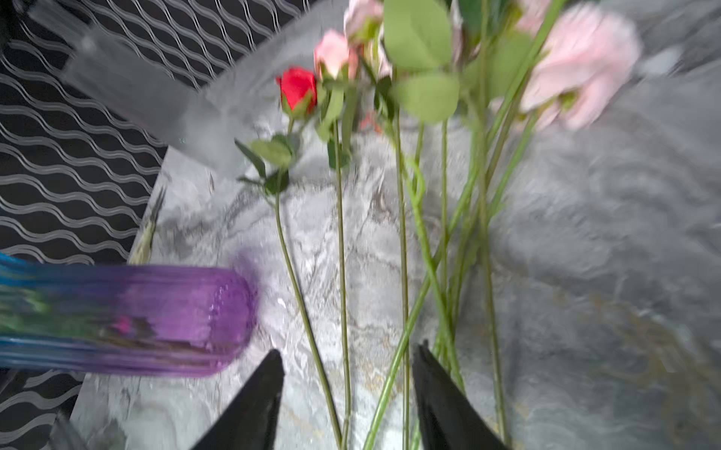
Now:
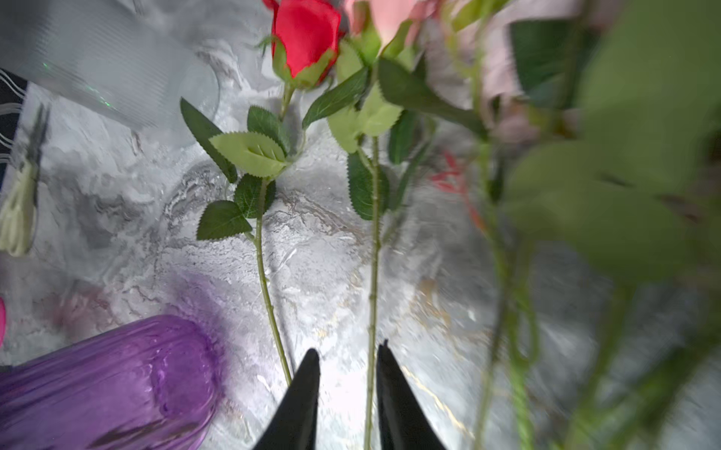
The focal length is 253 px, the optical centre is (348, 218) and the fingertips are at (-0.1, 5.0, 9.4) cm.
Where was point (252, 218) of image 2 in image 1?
[273, 196]
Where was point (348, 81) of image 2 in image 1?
[321, 102]
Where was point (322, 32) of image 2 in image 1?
[305, 84]
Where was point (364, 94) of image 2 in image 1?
[328, 103]
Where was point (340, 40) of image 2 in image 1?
[315, 85]
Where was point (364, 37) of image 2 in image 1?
[323, 76]
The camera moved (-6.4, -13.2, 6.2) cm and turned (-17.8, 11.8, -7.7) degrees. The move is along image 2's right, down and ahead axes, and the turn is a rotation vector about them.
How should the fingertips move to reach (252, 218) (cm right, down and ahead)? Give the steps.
Same point in image 1: (273, 196)
Lens distortion: small
Corrected for the turn = (273, 196) rotated by (17.8, -11.8, 7.7) degrees = (212, 89)
Disparity in y = 89 - 218 = -129 px
Pixels from centre = 89 - 218 = -129 px
Depth = (focal length * move down - pixels from centre * move ahead) / disparity = (253 * (-13.2) - (-129) * 6.2) / (-129) = (-3339.6 - (-799.8)) / (-129) = -2539.8 / (-129) = 19.7 cm
Right of the camera = (x - centre x) * depth / focal length = (252 - 348) * 19.7 / 253 = -7.5 cm
Down from the camera = (y - centre y) * depth / focal length = (218 - 218) * 19.7 / 253 = 0.0 cm
Offset = (right, down, depth) - fingertips = (-7.5, 0.0, 19.7) - (-0.1, 5.0, 9.4) = (-7.4, -5.0, 10.3) cm
Is that point where the fingertips would close? no
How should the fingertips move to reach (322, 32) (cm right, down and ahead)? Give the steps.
Same point in image 1: (305, 84)
Lens distortion: small
Corrected for the turn = (305, 84) rotated by (17.8, -11.8, 7.7) degrees = (260, -66)
Disparity in y = -66 - 32 = -98 px
Pixels from centre = -66 - 218 = -284 px
Depth = (focal length * move down - pixels from centre * move ahead) / disparity = (253 * (-13.2) - (-284) * 6.2) / (-98) = (-3339.6 - (-1760.8)) / (-98) = -1578.8 / (-98) = 16.1 cm
Right of the camera ~ -1.6 cm
Down from the camera ~ -11.1 cm
Offset = (right, down, depth) - fingertips = (-1.6, -11.1, 16.1) - (-0.1, 5.0, 9.4) = (-1.5, -16.1, 6.7) cm
Is that point where the fingertips would close? no
